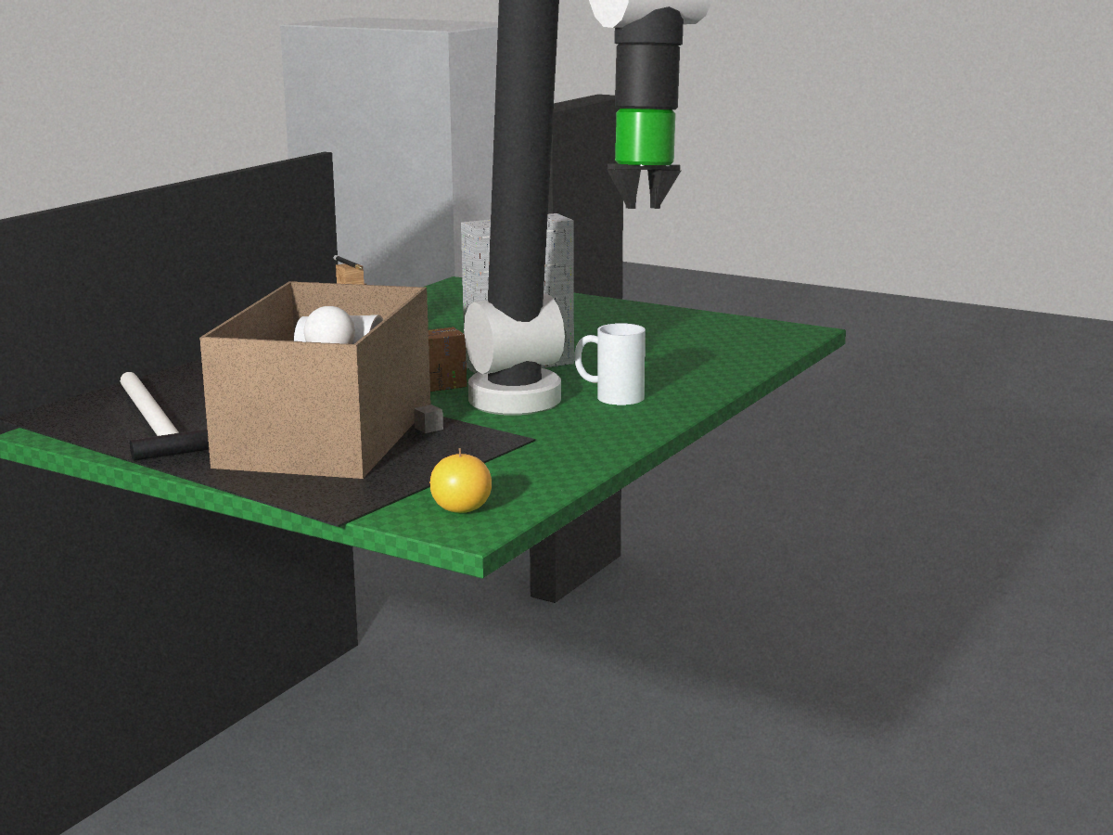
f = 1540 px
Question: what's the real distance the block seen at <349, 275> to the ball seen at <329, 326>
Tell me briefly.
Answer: Around 1.1 feet.

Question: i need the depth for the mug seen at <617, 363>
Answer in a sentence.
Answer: It's roughly 7.1 feet from the lens.

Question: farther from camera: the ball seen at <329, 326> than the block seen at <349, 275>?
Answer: No

